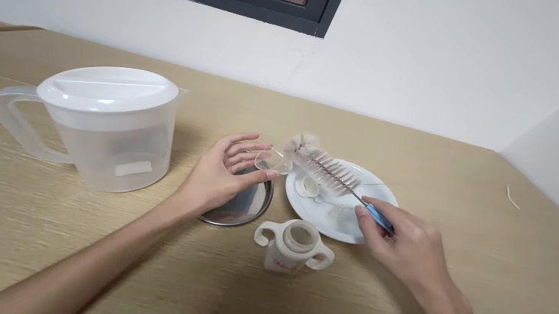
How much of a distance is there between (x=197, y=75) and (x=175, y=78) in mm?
85

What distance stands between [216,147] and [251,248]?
0.195 m

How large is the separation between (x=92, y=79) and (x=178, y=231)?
285 mm

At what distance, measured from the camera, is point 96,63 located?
2.642ft

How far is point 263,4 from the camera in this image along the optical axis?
1.937 feet

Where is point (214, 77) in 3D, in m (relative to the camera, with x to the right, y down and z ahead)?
(-0.242, -0.385, 0.808)

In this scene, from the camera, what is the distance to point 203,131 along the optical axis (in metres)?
0.576

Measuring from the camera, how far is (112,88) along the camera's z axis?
27.0 centimetres

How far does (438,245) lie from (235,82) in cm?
78.1

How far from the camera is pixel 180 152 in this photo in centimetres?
49.4

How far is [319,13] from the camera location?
589 mm

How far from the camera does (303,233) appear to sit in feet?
0.997

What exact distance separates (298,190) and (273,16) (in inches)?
26.46

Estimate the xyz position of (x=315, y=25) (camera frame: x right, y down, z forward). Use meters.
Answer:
(0.110, -0.534, 0.614)

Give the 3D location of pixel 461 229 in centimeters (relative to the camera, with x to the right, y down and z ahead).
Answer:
(38.5, 19.7, 52.4)

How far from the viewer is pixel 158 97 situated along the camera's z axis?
0.278 m

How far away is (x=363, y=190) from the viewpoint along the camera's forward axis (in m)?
0.449
